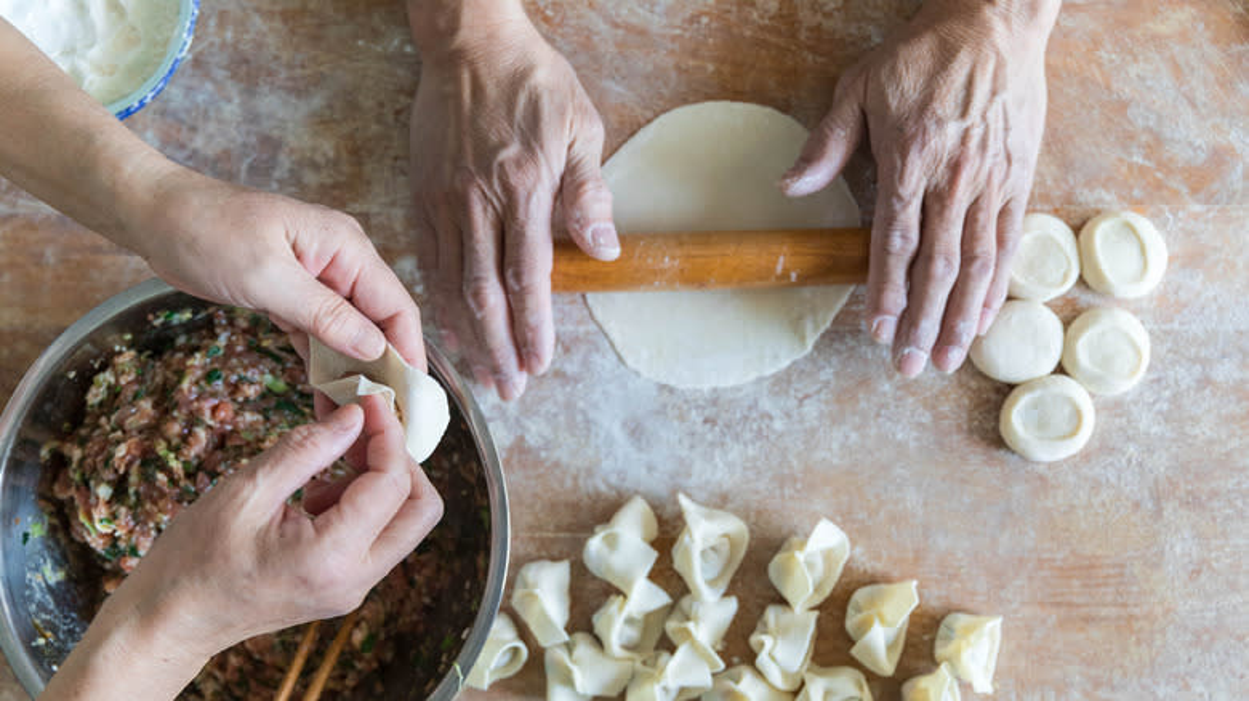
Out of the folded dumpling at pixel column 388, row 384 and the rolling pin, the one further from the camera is the rolling pin.
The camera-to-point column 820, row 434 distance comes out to 26 inches.
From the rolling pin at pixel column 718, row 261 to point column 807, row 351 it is 3 inches.
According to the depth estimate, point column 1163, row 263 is 25 inches from the camera.
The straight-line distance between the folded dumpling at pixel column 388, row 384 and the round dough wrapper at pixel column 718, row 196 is 8 inches.
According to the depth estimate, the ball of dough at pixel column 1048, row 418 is 25 inches from the camera.
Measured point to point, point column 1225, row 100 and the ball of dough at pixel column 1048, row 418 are 7 inches apart.
